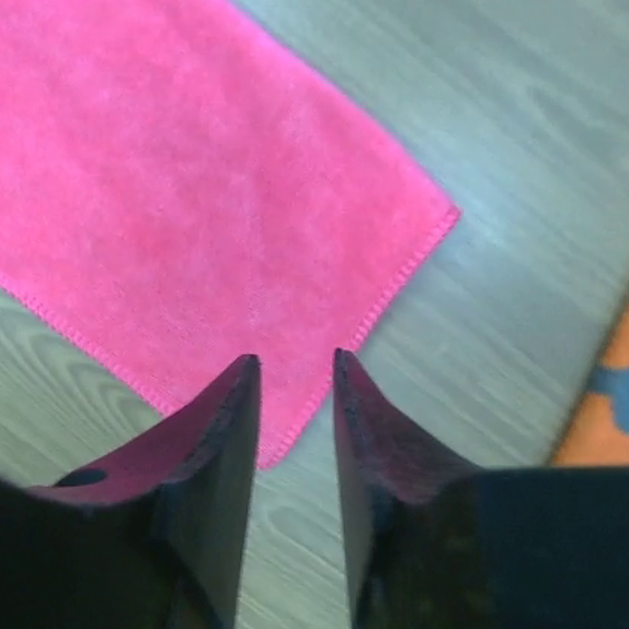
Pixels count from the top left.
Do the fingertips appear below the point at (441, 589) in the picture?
no
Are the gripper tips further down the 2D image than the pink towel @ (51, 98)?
yes
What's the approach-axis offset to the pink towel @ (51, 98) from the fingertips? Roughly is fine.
13 centimeters
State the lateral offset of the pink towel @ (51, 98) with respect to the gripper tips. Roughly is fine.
10 centimeters left
